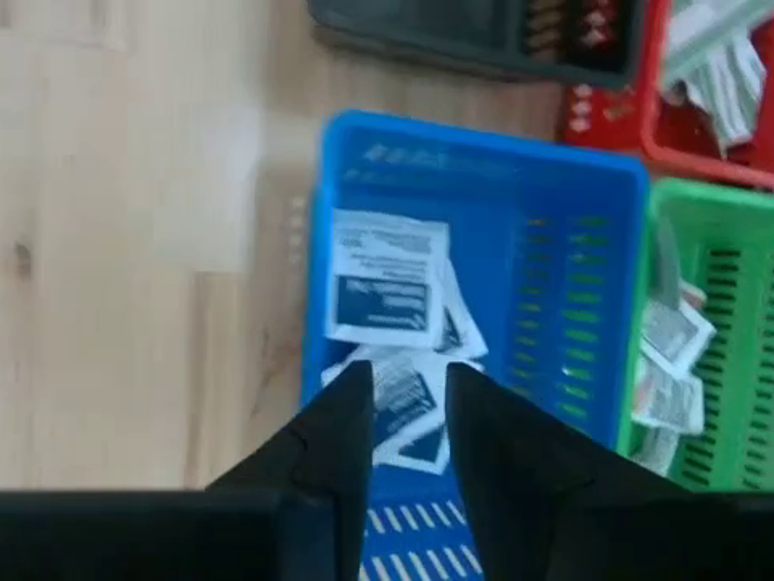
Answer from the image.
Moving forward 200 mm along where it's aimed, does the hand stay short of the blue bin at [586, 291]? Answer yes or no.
no
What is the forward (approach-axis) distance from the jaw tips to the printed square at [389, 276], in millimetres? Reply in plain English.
To be level with the printed square at [389, 276], the gripper must still advance 92 mm.
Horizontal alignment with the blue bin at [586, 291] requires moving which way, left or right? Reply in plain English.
Measured against the claw, the blue bin at [586, 291] lies right.
